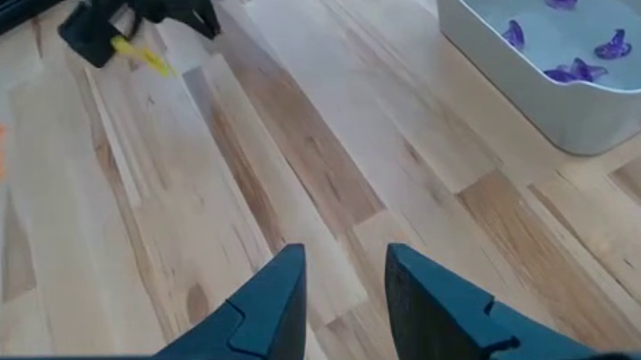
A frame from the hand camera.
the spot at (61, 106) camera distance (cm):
45.0
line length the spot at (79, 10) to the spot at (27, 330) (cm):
25.1
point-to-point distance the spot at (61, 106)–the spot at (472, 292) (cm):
48.0
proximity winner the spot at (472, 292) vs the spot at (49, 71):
spot at (472, 292)
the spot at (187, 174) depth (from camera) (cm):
37.8
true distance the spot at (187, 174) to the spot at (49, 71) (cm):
23.8
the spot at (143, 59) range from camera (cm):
45.7
